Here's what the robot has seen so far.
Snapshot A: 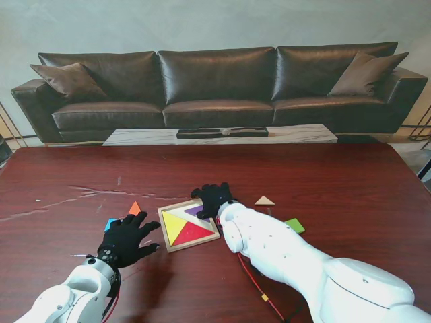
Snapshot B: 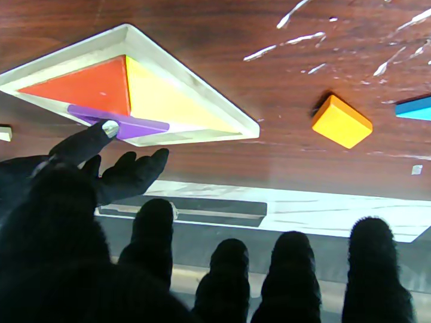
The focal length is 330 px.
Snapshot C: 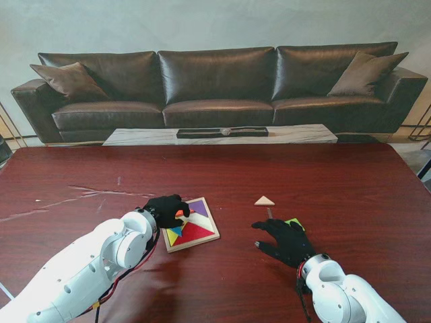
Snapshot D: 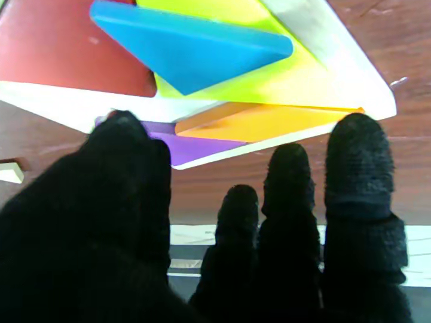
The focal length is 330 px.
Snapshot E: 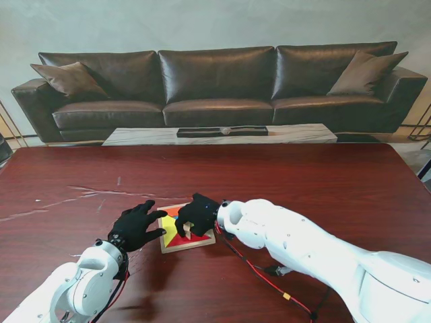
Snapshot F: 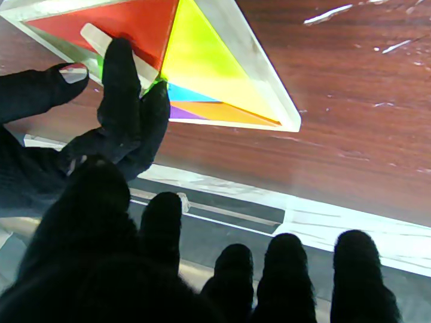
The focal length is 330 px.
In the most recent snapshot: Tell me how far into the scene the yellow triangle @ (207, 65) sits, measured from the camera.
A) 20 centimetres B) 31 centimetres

A

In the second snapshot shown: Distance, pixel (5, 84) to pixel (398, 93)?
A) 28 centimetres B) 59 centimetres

A

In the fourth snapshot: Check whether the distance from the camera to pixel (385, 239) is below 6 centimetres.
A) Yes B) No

B

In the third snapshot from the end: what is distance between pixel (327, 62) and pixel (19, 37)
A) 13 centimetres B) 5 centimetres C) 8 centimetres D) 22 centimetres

A

